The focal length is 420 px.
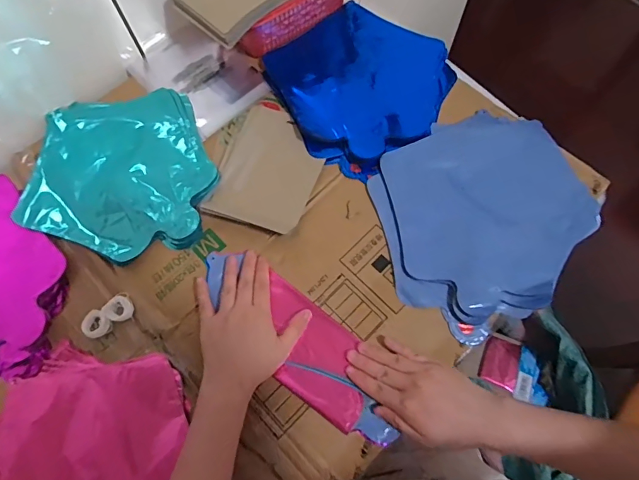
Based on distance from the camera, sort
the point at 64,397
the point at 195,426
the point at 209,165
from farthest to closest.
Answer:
the point at 209,165
the point at 64,397
the point at 195,426

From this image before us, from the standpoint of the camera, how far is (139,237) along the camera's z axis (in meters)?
0.50

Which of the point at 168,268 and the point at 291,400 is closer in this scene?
the point at 291,400

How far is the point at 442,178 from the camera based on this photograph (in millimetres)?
522

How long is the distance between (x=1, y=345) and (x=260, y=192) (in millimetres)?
324

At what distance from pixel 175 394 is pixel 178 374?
0.067 ft

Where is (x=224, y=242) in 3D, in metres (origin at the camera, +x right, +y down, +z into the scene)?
(-0.113, 0.003, 0.502)

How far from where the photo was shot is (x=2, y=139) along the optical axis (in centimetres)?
55.2

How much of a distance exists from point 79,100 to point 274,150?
0.964 feet

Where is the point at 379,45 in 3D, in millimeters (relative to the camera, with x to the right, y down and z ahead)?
(85, -277, 598)

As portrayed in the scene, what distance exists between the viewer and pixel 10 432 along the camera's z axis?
42.2 cm

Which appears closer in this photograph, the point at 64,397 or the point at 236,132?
the point at 64,397

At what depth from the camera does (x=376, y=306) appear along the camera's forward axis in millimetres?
475

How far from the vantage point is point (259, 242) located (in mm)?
497

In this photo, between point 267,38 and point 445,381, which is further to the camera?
point 267,38

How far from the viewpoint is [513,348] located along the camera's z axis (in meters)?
0.82

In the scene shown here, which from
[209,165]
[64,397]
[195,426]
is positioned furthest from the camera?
[209,165]

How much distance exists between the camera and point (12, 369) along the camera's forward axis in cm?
44.4

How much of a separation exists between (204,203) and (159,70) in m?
0.28

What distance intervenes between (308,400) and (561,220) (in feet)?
1.20

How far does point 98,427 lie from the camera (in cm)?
42.4

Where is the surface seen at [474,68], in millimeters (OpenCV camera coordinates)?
(663, -732, 1794)

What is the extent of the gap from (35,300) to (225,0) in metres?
0.48
